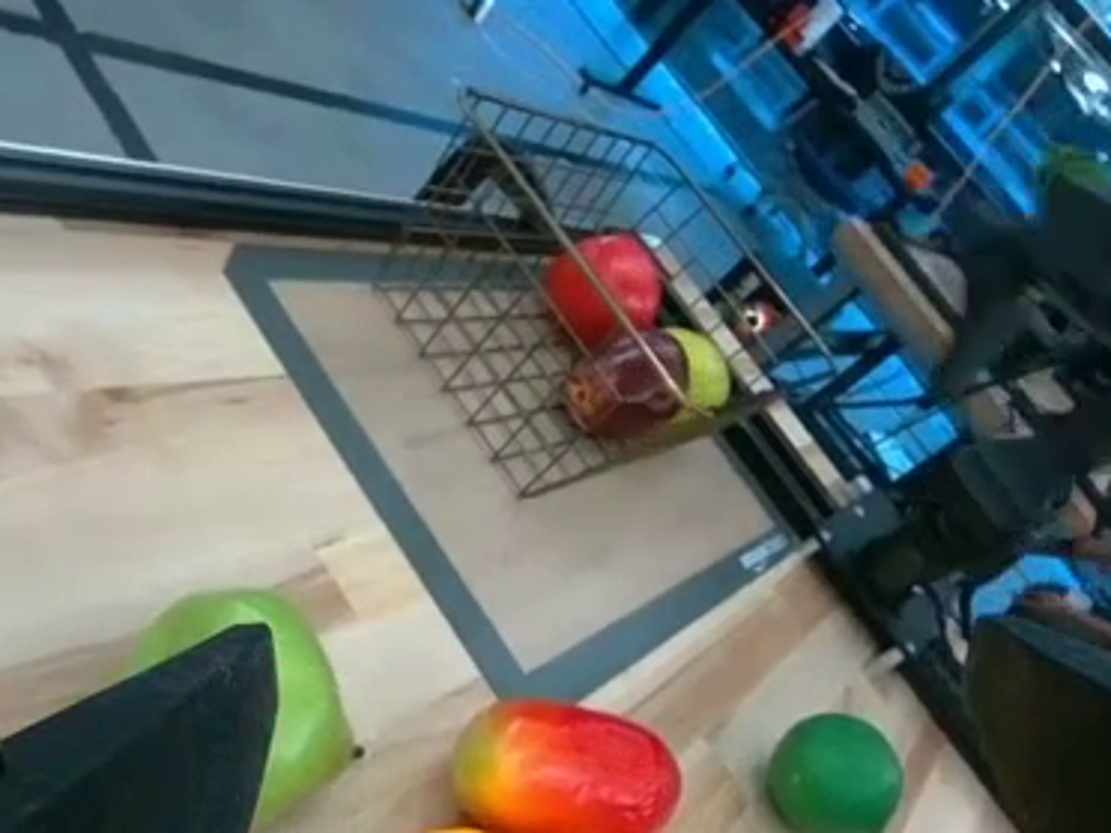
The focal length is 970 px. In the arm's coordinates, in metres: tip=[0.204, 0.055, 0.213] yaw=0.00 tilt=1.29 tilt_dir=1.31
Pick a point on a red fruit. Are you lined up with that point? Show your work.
Red fruit: at (565, 771)
Where the gripper would land if it went straight down: below the image
Error right in the image ≈ 0.156 m
Error up in the image ≈ 0.134 m
Image right, in the arm's axes = (cos(yaw), sin(yaw)) = (cos(0.00), sin(0.00)) = (1.000, 0.000)
Image up, in the arm's axes = (-sin(yaw), cos(yaw)) = (0.000, 1.000)
Move = error right × image right + error up × image up = 0.156 × (1.000, 0.000) + 0.134 × (0.000, 1.000) = (0.156, 0.134) m
Goal = tip + move = (0.204, 0.055) + (0.156, 0.134) = (0.360, 0.189) m
Distance to move = √(0.156² + 0.134²) = 0.206 m
Lined up (within 0.02 m)? 0.206 ≥ 0.02, so no
